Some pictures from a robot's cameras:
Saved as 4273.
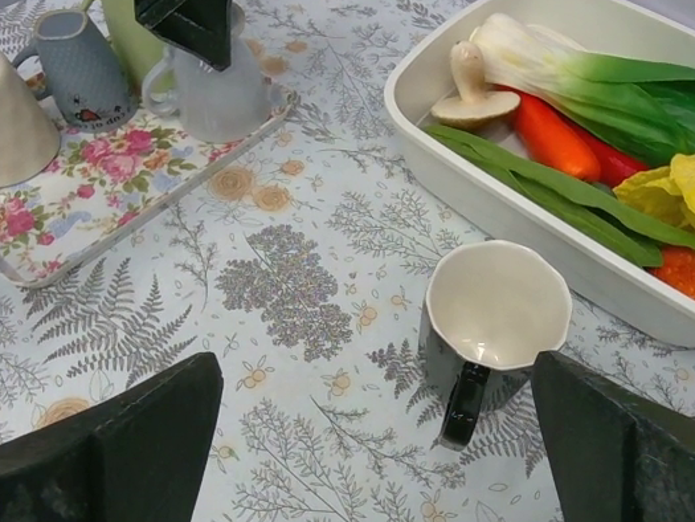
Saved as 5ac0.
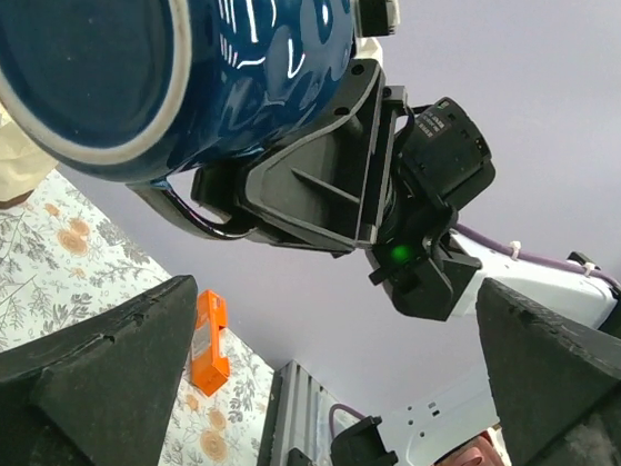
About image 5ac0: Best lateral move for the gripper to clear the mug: right.
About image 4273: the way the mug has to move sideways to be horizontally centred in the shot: left.
